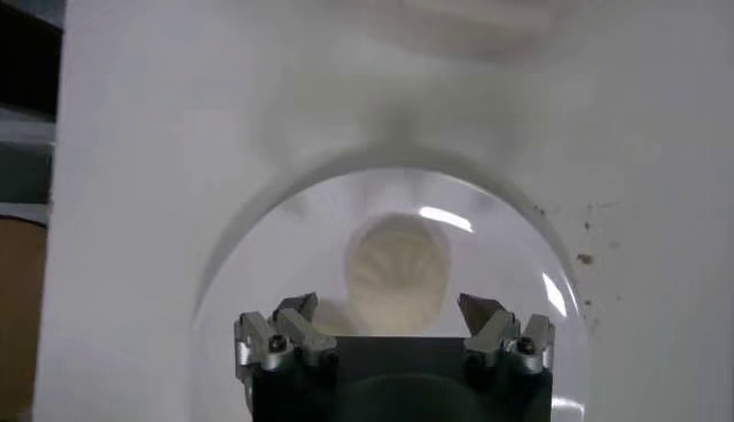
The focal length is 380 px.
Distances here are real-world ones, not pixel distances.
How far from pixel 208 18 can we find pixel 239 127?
0.088m

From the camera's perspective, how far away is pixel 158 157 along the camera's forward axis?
283mm

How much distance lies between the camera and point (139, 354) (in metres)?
0.279

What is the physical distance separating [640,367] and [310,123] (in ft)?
1.162

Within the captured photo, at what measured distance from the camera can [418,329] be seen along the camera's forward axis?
0.990ft

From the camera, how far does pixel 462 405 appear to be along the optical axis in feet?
0.403

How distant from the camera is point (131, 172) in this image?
0.922 feet

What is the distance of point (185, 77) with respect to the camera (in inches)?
11.26

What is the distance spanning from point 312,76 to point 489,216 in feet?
0.579

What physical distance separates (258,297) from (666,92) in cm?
39.3

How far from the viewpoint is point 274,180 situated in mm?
292

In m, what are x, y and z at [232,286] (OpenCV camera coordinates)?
(-0.105, 0.055, 0.282)

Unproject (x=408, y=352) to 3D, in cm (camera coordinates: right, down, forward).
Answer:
(1.6, 5.8, 15.5)

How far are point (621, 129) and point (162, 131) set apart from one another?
0.381 m

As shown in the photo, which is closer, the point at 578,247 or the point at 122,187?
the point at 122,187

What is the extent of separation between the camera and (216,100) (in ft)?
0.944

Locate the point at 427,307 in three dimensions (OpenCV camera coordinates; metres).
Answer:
(0.045, 0.077, 0.302)

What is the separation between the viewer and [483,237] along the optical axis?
0.296m

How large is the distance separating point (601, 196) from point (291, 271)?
270mm
